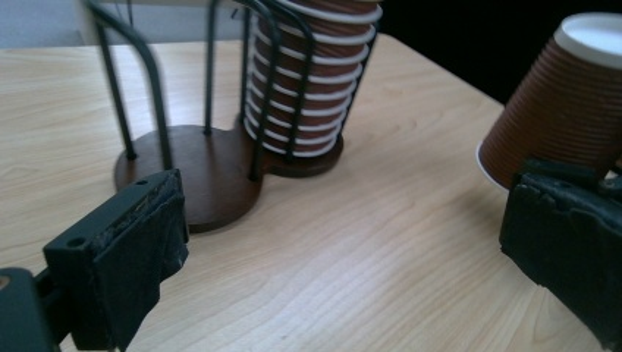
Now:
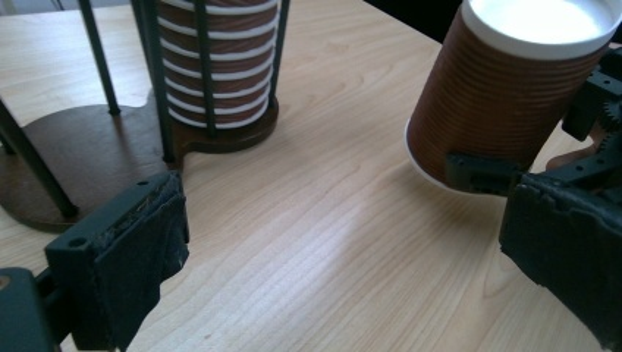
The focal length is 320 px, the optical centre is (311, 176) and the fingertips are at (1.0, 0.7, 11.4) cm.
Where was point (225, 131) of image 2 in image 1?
[300, 159]
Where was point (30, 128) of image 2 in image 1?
[140, 140]
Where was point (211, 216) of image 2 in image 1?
[285, 232]
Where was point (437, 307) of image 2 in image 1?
[489, 343]
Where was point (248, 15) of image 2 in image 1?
[341, 65]
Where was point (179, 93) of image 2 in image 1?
[267, 122]
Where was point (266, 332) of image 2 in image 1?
[334, 341]
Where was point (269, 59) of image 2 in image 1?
[346, 101]
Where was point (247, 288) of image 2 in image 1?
[317, 299]
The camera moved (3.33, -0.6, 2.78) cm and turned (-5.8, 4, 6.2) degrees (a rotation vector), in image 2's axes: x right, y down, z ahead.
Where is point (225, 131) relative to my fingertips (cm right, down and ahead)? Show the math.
In image 1: (300, 159)
Lens distortion: small
Corrected for the turn = (300, 159) rotated by (5.8, -4, -6.2) degrees = (274, 129)
Disparity in x = 274 - 225 = 49 px
Pixels from centre = 274 - 311 = -37 px
Depth = (focal length * move right - pixels from centre * move ahead) / disparity = (320 * 3.33 - (-37) * 2.78) / 49 = (1065.6 - (-102.86)) / 49 = 1168.46 / 49 = 23.8 cm
Right of the camera = (x - centre x) * depth / focal length = (225 - 311) * 23.8 / 320 = -6.4 cm
Down from the camera = (y - centre y) * depth / focal length = (131 - 176) * 23.8 / 320 = -3.3 cm
Offset = (right, down, depth) - fingertips = (-6.4, -3.3, 23.8) - (1.0, 0.7, 11.4) = (-7.4, -4.0, 12.4) cm
Between the fingers? no
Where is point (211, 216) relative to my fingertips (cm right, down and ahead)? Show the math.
In image 1: (285, 232)
Lens distortion: small
Corrected for the turn = (285, 232) rotated by (5.8, -4, -6.2) degrees = (267, 203)
Disparity in x = 267 - 211 = 56 px
Pixels from centre = 267 - 311 = -44 px
Depth = (focal length * move right - pixels from centre * move ahead) / disparity = (320 * 3.33 - (-44) * 2.78) / 56 = (1065.6 - (-122.32)) / 56 = 1187.92 / 56 = 21.2 cm
Right of the camera = (x - centre x) * depth / focal length = (211 - 311) * 21.2 / 320 = -6.6 cm
Down from the camera = (y - centre y) * depth / focal length = (216 - 176) * 21.2 / 320 = 2.6 cm
Offset = (right, down, depth) - fingertips = (-6.6, 2.6, 21.2) - (1.0, 0.7, 11.4) = (-7.6, 1.9, 9.8) cm
Between the fingers? no
